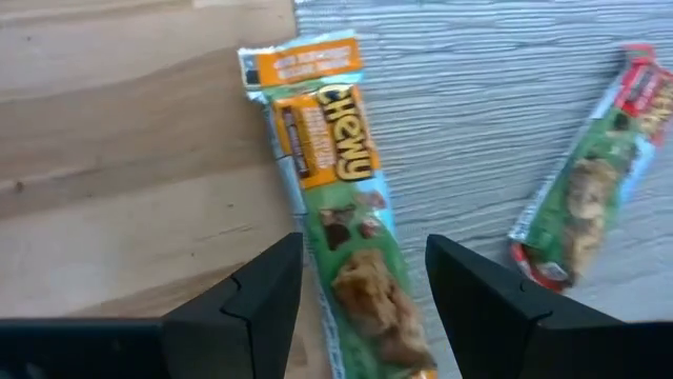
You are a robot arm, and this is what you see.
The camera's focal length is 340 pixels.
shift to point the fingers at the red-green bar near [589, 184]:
Right: 94 millimetres / up: 11 millimetres.
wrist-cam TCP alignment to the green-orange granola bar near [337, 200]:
Left: 11 millimetres / up: 14 millimetres.
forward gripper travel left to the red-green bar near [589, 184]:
37 millimetres.
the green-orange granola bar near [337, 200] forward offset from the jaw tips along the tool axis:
9 millimetres.
